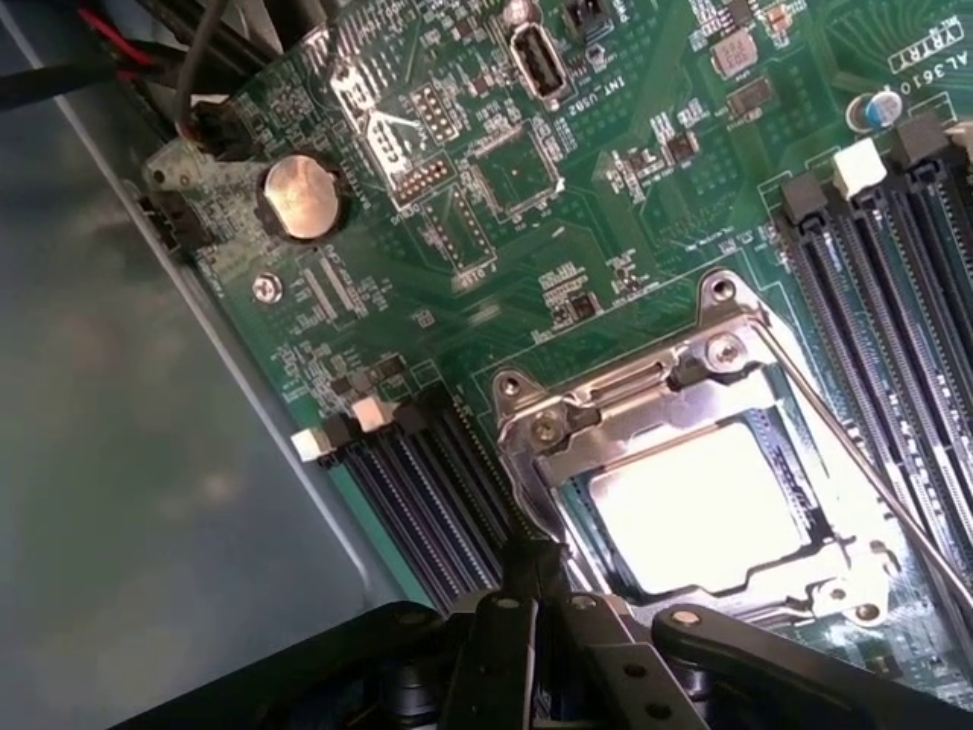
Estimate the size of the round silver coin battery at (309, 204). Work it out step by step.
Real size ≈ 2.0 cm
Edge pixels: (283, 159), (326, 232)
Size in pixels = √((326 − 283)² + (232 − 159)²) = 85 px
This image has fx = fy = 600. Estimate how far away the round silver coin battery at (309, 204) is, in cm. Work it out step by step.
Depth = focal length × real size / size in pixels = 600 × 2.0 / 85 = 14.1 cm
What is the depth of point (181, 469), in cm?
13.7
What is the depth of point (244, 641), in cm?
13.2
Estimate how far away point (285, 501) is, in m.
0.16
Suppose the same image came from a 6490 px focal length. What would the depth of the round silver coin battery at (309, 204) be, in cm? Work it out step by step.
Depth = focal length × real size / size in pixels = 6490 × 2.0 / 85 = 152.7 cm
